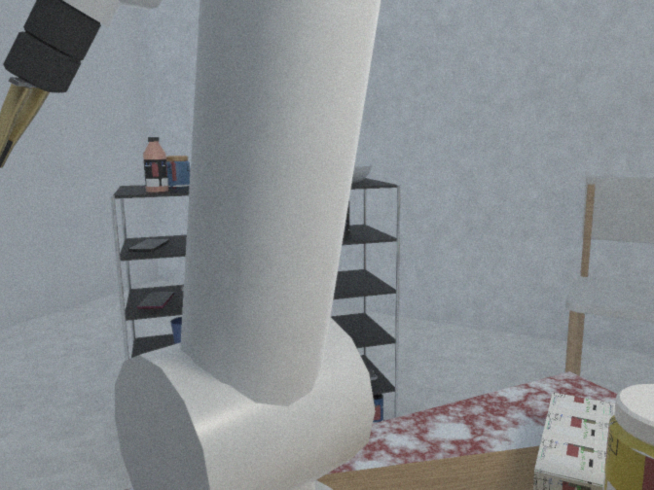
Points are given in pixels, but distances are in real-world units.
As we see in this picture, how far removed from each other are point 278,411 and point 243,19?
0.196m

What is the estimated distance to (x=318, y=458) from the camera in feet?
1.060

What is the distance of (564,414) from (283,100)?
0.420m

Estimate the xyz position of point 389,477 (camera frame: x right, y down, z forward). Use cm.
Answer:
(5.4, 19.9, 47.4)

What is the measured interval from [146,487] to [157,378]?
0.080 m

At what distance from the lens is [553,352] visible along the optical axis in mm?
2574

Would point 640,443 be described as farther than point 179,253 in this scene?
No

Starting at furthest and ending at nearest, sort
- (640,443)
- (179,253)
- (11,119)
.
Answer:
1. (179,253)
2. (11,119)
3. (640,443)

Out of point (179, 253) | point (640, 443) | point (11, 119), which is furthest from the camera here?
point (179, 253)

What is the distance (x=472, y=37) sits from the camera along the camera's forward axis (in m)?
2.667

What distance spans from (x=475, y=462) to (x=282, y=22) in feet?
1.368

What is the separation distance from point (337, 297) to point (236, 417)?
1.444 m

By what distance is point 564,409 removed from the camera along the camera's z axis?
0.517 meters

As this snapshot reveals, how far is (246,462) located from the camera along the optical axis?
0.931ft

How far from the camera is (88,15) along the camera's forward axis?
633mm

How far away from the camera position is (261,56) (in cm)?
23.5

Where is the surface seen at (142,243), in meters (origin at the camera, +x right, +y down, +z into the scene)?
(-0.551, -0.004, 1.686)

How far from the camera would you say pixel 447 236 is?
2907 mm

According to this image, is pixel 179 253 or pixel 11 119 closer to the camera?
pixel 11 119

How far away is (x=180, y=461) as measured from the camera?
0.946 feet

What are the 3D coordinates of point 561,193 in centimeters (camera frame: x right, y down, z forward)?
(110.8, -24.2, 259.7)
